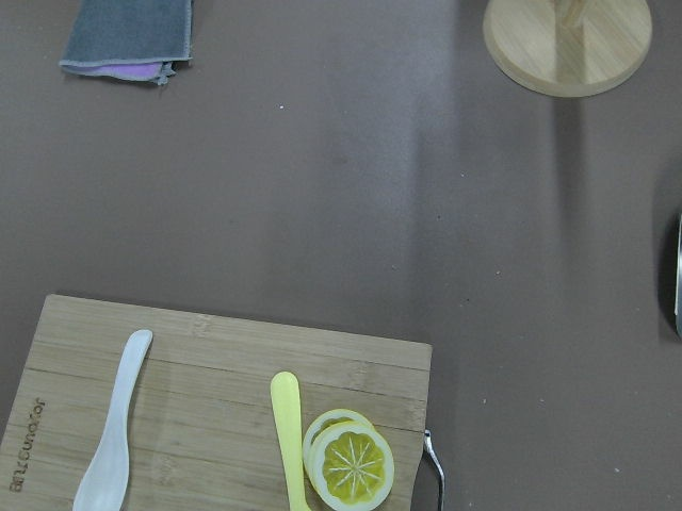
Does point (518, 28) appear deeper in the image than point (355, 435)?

yes

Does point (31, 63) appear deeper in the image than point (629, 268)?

yes

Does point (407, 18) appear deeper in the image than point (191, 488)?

yes

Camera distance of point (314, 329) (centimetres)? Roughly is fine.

39 cm

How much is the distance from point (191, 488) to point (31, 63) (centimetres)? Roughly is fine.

46 cm

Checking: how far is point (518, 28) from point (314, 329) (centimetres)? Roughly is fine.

33 cm

